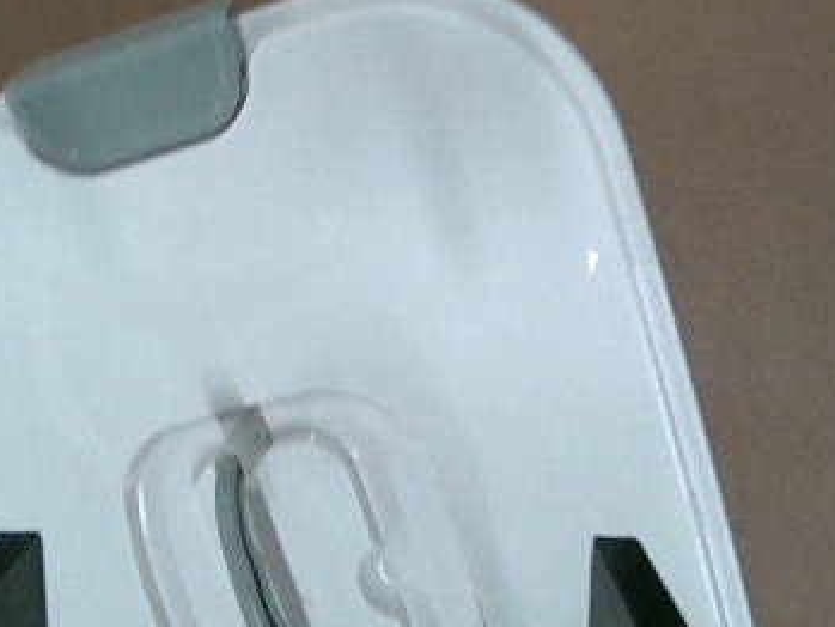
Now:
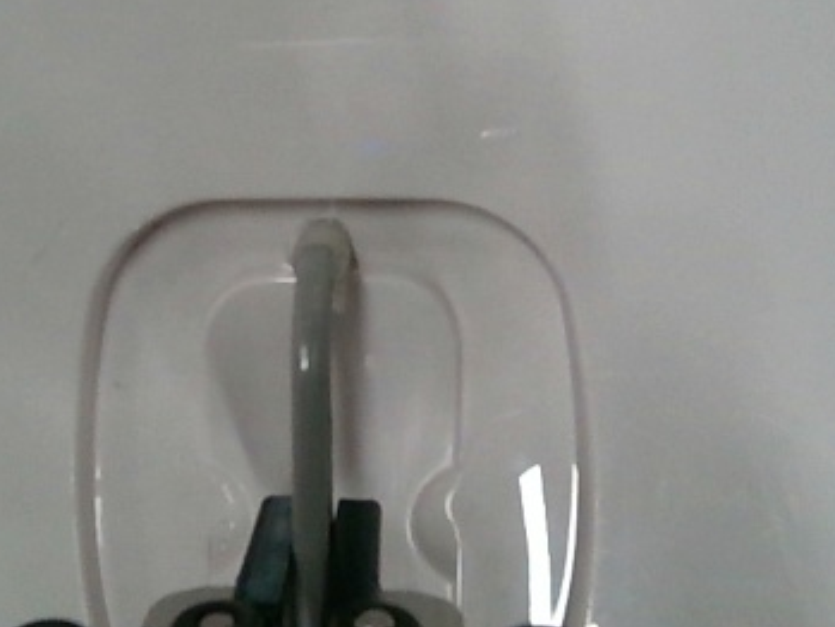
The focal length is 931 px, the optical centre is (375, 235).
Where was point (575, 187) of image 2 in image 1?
out of view
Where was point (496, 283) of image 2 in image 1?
out of view
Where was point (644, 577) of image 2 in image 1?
out of view
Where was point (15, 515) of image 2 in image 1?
out of view
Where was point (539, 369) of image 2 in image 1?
out of view
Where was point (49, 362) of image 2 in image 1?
out of view
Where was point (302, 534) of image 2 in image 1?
on the gripper
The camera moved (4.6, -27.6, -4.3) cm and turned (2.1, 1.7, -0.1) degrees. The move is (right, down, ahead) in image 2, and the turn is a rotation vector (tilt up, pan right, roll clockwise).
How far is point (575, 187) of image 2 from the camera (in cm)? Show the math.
In image 1: out of view, so can't triangulate
Estimated depth ≈ 15.7 cm
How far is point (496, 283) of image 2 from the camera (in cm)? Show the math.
In image 1: out of view, so can't triangulate
Estimated depth ≈ 16.3 cm
